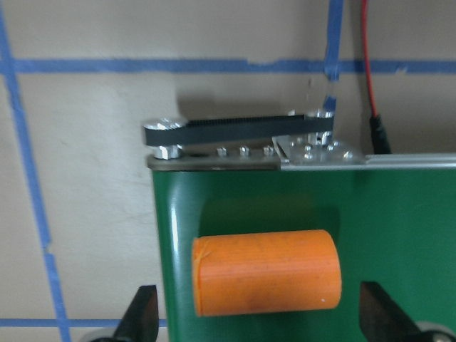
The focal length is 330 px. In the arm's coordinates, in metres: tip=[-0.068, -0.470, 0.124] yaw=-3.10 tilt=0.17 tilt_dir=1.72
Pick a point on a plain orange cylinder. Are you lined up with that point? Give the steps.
Plain orange cylinder: at (268, 270)
Spot straight below the gripper: (251, 260)
Error right in the picture ≈ 0.009 m
Error up in the picture ≈ -0.004 m
Picture right, in the arm's axes = (cos(yaw), sin(yaw)) = (cos(-3.10), sin(-3.10)) = (-0.999, -0.042)
Picture up, in the arm's axes = (-sin(yaw), cos(yaw)) = (0.042, -0.999)
Move = error right · picture right + error up · picture up = 0.009 · (-0.999, -0.042) + (-0.004) · (0.042, -0.999) = (-0.009, 0.004) m
New position = tip + move = (-0.068, -0.470) + (-0.009, 0.004) = (-0.077, -0.466) m
Distance to move = √((-0.009)² + 0.004²) = 0.010 m
Lined up (within 0.02 m)? 0.010 < 0.02, so yes
